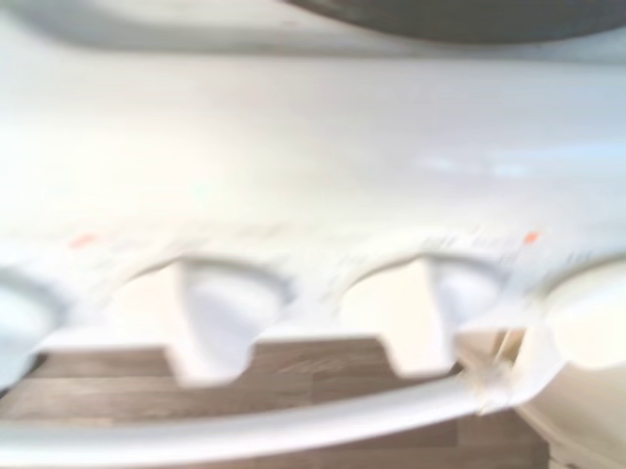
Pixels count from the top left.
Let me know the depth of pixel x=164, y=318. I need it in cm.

16.2 cm

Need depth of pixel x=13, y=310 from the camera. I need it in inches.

6.6 in

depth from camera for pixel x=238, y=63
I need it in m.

0.123 m

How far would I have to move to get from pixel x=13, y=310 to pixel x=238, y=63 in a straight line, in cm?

10.1 cm

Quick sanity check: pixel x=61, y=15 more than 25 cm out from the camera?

Nope

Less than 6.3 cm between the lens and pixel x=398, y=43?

Nope

